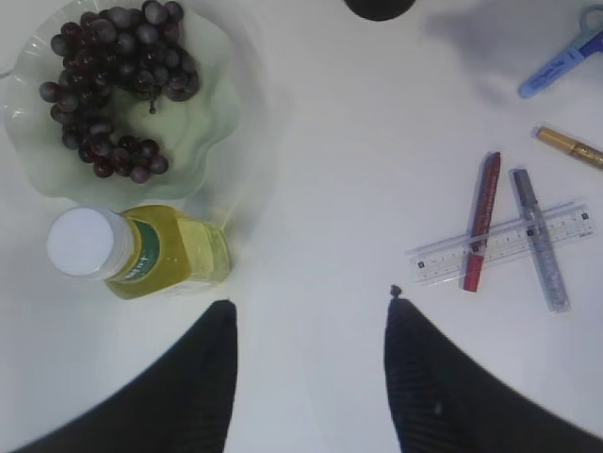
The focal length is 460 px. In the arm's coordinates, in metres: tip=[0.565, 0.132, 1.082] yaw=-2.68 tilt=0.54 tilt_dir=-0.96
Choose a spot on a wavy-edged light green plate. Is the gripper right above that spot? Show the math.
Wavy-edged light green plate: pixel (187, 127)
Where the gripper would land: (336, 300)
Gap right in the image ≈ -0.151 m
Gap up in the image ≈ 0.171 m
Image right, in the arm's axes = (cos(yaw), sin(yaw)) = (cos(-2.68), sin(-2.68)) = (-0.895, -0.445)
Image up, in the arm's axes = (-sin(yaw), cos(yaw)) = (0.445, -0.895)
Move = gap right · image right + gap up · image up = -0.151 · (-0.895, -0.445) + 0.171 · (0.445, -0.895) = (0.211, -0.086) m
Goal = tip + move = (0.565, 0.132) + (0.211, -0.086) = (0.776, 0.046) m
Length of the move = √(0.211² + (-0.086)²) = 0.228 m
Lined up (within 0.02 m)? 0.228 ≥ 0.02, so no
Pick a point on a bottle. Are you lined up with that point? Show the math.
Bottle: pixel (145, 250)
Where the gripper would land: (336, 300)
Gap right in the image ≈ -0.114 m
Gap up in the image ≈ 0.034 m
Image right, in the arm's axes = (cos(yaw), sin(yaw)) = (cos(-2.68), sin(-2.68)) = (-0.895, -0.445)
Image up, in the arm's axes = (-sin(yaw), cos(yaw)) = (0.445, -0.895)
Move = gap right · image right + gap up · image up = -0.114 · (-0.895, -0.445) + 0.034 · (0.445, -0.895) = (0.117, 0.020) m
Goal = tip + move = (0.565, 0.132) + (0.117, 0.020) = (0.682, 0.152) m
Length of the move = √(0.117² + 0.020²) = 0.119 m
Lined up (within 0.02 m)? 0.119 ≥ 0.02, so no
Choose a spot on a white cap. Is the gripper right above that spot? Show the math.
White cap: pixel (90, 240)
Where the gripper would land: (336, 300)
Gap right in the image ≈ -0.127 m
Gap up in the image ≈ 0.036 m
Image right, in the arm's axes = (cos(yaw), sin(yaw)) = (cos(-2.68), sin(-2.68)) = (-0.895, -0.445)
Image up, in the arm's axes = (-sin(yaw), cos(yaw)) = (0.445, -0.895)
Move = gap right · image right + gap up · image up = -0.127 · (-0.895, -0.445) + 0.036 · (0.445, -0.895) = (0.130, 0.024) m
Goal = tip + move = (0.565, 0.132) + (0.130, 0.024) = (0.695, 0.156) m
Length of the move = √(0.130² + 0.024²) = 0.132 m
Lined up (within 0.02 m)? 0.132 ≥ 0.02, so no
